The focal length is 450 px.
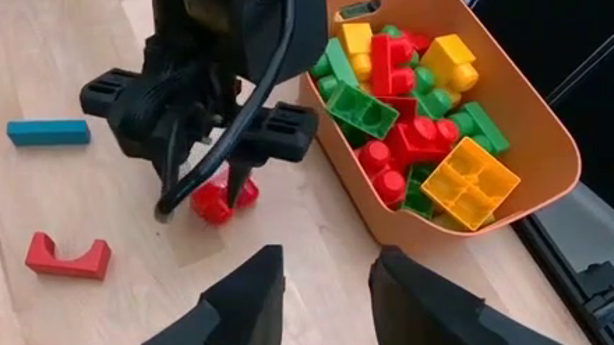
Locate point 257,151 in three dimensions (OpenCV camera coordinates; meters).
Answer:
(-0.036, -0.015, 0.321)

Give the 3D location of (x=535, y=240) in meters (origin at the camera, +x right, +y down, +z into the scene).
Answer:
(0.241, 0.073, 0.485)

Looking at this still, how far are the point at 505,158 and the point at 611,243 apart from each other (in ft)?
4.475

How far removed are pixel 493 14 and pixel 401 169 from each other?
1513 mm

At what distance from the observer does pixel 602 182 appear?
5.082 ft

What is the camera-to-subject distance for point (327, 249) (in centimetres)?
45.7

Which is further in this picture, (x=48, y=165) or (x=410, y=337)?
(x=48, y=165)

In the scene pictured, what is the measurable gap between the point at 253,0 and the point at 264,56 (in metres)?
0.032

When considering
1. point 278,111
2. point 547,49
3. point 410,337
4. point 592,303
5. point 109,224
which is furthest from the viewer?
point 547,49

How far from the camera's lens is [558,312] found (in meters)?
0.469

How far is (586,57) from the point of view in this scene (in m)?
1.394

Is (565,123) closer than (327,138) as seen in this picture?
No

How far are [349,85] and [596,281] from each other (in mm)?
327

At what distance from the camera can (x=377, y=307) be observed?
98 mm

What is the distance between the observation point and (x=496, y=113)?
1.592ft

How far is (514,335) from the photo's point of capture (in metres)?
0.065

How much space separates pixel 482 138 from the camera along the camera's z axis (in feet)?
1.573

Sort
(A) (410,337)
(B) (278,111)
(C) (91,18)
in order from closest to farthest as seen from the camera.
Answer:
(A) (410,337)
(B) (278,111)
(C) (91,18)

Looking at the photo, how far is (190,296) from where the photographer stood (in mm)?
409

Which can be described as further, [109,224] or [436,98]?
[436,98]

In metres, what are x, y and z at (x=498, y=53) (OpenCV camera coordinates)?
(0.194, -0.120, 0.466)

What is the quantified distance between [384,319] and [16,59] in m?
0.545

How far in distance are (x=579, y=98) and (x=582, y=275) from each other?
3.891 ft
